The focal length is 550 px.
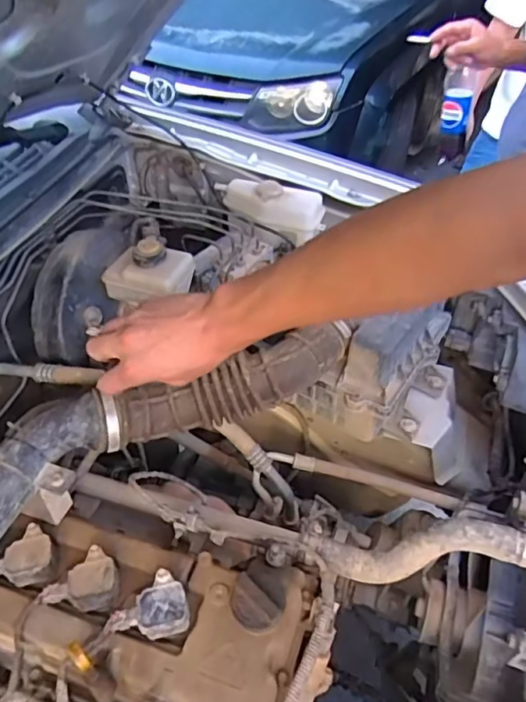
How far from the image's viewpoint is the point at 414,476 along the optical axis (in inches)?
37.50

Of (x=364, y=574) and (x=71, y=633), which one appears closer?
(x=71, y=633)

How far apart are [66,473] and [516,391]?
620 mm

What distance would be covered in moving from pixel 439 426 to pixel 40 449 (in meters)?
0.567

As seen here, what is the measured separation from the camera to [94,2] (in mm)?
663

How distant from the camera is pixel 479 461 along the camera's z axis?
944 millimetres

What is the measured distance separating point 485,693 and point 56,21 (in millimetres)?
880

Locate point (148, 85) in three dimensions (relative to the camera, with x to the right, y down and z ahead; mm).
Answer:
(-560, -1303, 2601)

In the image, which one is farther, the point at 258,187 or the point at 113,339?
the point at 258,187

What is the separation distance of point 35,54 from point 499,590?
82.2 centimetres

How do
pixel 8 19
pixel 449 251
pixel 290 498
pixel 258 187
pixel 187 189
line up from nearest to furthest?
1. pixel 449 251
2. pixel 8 19
3. pixel 290 498
4. pixel 258 187
5. pixel 187 189

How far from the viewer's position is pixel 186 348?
48.9 centimetres

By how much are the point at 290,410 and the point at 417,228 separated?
0.629 m

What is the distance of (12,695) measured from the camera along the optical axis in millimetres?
550

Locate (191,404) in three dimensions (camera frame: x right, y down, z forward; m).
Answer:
(-0.088, 0.063, 0.680)

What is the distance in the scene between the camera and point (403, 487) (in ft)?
2.887

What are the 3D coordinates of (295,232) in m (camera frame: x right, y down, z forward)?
(0.054, -0.203, 0.919)

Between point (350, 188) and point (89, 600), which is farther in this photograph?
point (350, 188)

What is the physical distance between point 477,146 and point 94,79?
1.744 meters

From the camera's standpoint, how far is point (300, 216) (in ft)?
2.960

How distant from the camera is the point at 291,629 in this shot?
0.564m

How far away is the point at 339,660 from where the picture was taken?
1323mm

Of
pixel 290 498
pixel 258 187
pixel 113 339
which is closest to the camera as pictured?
pixel 113 339
